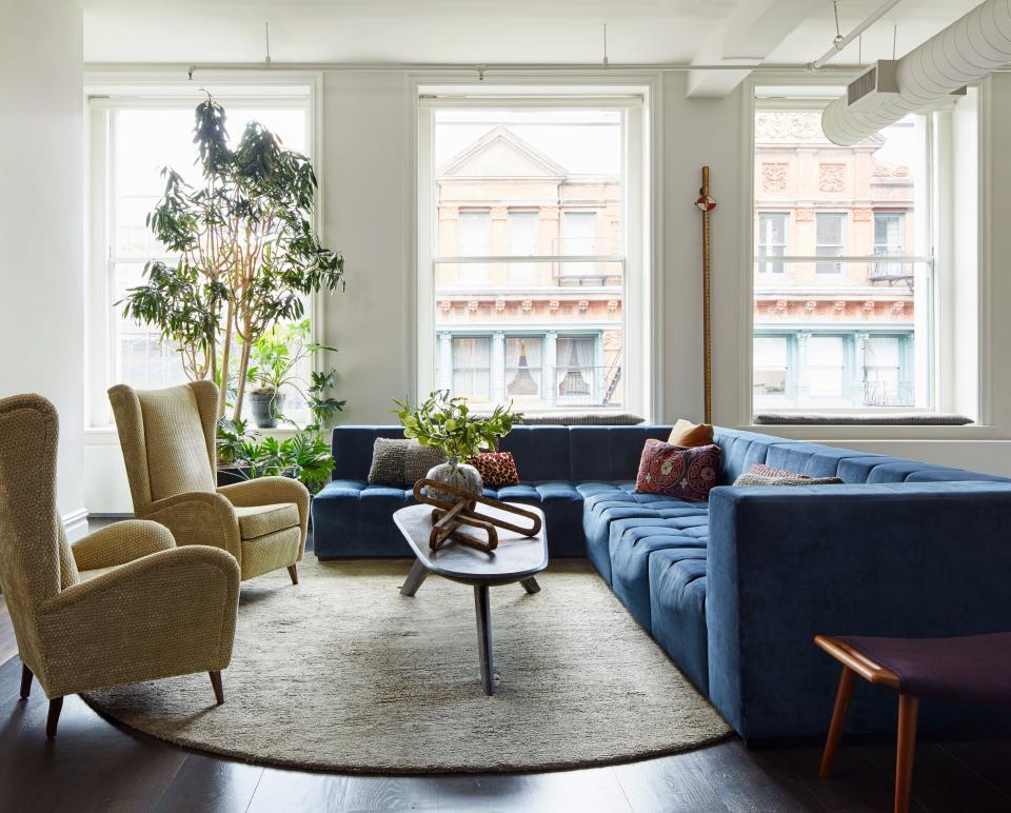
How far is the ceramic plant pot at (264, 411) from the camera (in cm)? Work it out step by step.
Edge pixels: (266, 390), (266, 428)
Physical span ≈ 27.4 cm
Apparent span = 428 − 390 = 38 px
Focal length ≈ 810 px
Distance from the camera = focal length × physical span / apparent span = 810 × 27.4 / 38 = 584.1 cm
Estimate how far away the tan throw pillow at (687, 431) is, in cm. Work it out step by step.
Edge pixels: (670, 431), (713, 438)
Physical span ≈ 25.3 cm
Apparent span = √((713 − 670)² + (438 − 431)²) = 44 px
Distance from the camera = focal length × physical span / apparent span = 810 × 25.3 / 44 = 465.8 cm
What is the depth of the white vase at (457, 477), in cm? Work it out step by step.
Edge pixels: (425, 478), (481, 478)
Physical span ≈ 24.9 cm
Apparent span = 481 − 425 = 56 px
Distance from the camera = focal length × physical span / apparent span = 810 × 24.9 / 56 = 360.2 cm
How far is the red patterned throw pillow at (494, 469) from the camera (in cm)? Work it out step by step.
Edge pixels: (469, 463), (515, 463)
Physical span ≈ 28.2 cm
Apparent span = 515 − 469 = 46 px
Distance from the camera = focal length × physical span / apparent span = 810 × 28.2 / 46 = 496.6 cm
